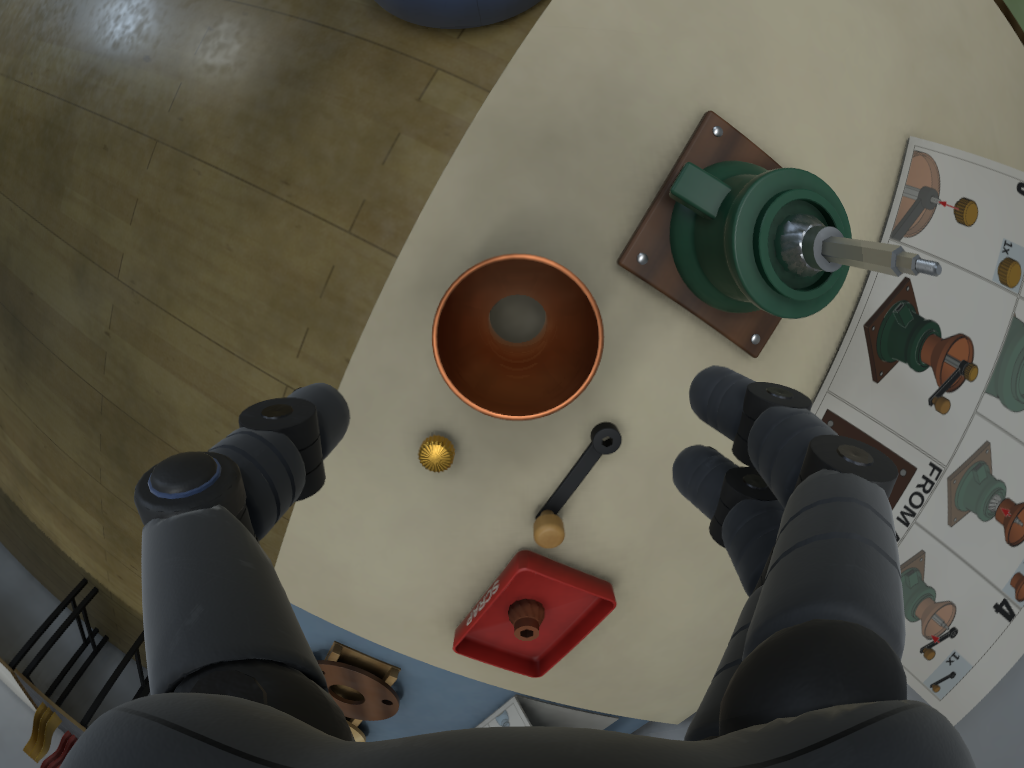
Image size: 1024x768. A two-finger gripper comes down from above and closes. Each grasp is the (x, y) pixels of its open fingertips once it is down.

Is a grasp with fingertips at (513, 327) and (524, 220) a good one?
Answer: Yes

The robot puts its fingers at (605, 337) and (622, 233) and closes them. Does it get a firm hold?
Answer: No

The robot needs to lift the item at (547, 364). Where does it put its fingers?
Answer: [[530, 328], [610, 328]]

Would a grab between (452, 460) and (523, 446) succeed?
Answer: No

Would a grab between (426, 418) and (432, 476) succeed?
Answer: Yes

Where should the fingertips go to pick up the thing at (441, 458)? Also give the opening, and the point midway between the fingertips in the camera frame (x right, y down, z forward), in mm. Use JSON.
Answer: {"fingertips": [[409, 438], [467, 458]], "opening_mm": 50, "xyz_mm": [-60, 53, 365]}

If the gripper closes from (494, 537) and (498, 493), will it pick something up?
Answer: No

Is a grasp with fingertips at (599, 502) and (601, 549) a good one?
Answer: No

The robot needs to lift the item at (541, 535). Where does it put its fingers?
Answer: [[520, 518], [574, 513]]

